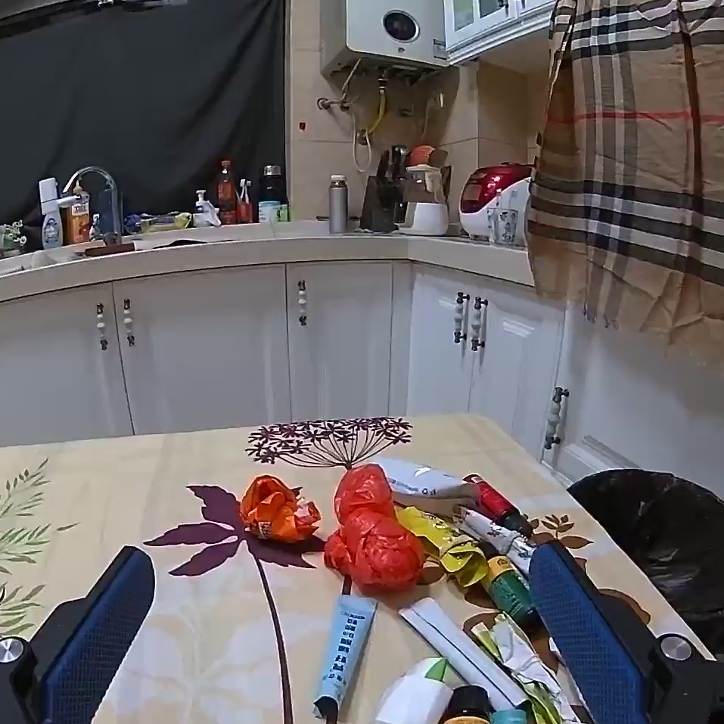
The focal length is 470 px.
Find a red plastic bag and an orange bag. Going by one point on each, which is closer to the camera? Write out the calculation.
Red plastic bag: pixel (372, 547), depth ≈ 26.4 cm
Orange bag: pixel (271, 513), depth ≈ 31.1 cm
Comparison: 26.4 < 31.1
Answer: red plastic bag
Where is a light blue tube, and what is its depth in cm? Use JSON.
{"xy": [355, 612], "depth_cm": 25.7}
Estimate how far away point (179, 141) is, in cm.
138.9
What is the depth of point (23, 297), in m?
0.926
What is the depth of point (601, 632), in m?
0.073
